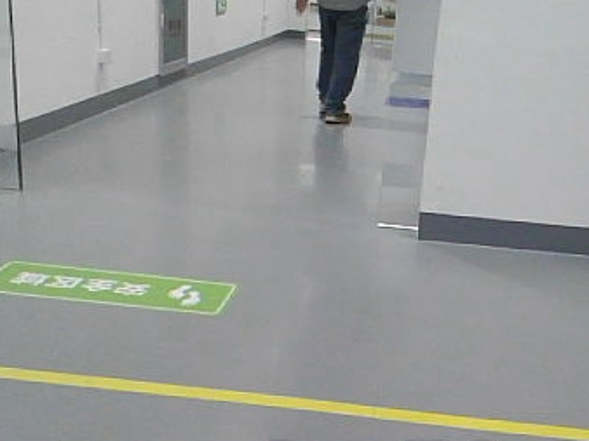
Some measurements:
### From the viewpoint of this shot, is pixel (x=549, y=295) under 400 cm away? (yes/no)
yes

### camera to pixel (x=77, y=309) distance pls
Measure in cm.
243.6 cm from the camera.

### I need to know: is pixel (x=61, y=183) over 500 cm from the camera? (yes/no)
no

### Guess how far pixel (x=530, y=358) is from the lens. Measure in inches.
Pixel (x=530, y=358) sits about 87.8 in away.

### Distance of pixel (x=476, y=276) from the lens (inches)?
111.3 in or so.

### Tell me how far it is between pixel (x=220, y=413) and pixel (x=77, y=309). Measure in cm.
My estimate is 71.7 cm.

